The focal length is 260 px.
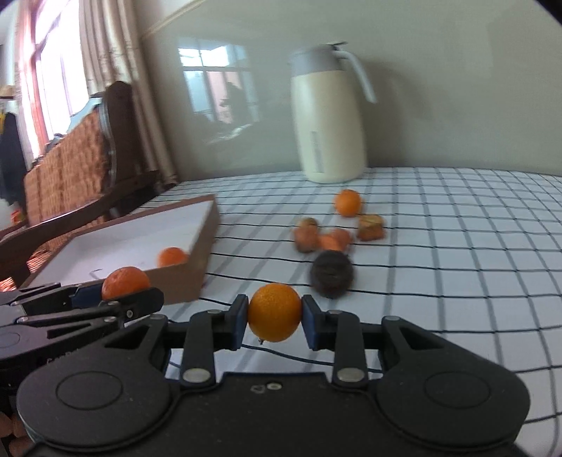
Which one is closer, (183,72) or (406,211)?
(406,211)

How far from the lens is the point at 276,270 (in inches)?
10.95

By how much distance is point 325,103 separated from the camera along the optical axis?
415 mm

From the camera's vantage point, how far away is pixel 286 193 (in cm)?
48.6

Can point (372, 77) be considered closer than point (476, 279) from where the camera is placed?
No

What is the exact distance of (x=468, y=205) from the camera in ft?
1.009

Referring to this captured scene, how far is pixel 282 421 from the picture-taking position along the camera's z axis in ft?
0.142

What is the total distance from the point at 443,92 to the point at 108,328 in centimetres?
63.9

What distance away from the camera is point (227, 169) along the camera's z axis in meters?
0.733

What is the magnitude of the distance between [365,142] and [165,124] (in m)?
0.619

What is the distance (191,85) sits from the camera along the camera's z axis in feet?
2.109

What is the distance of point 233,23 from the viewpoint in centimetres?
50.2

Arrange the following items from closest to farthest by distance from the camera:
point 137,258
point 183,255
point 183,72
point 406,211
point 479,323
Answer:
point 479,323 → point 183,255 → point 406,211 → point 137,258 → point 183,72

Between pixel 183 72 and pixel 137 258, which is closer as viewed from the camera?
pixel 137 258

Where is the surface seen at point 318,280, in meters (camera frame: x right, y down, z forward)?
(0.036, 0.035, 0.219)

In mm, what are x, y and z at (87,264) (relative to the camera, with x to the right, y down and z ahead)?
(-342, 46, 386)

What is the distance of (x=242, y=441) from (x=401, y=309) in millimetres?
189

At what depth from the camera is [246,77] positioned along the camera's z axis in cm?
57.3

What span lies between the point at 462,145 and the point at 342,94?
0.968ft

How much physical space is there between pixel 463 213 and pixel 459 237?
70 mm

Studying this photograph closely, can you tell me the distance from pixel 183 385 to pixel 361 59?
0.615 metres

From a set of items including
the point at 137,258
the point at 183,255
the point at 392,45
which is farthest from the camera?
the point at 392,45

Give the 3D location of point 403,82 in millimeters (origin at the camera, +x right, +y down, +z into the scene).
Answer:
(273, -333, 437)
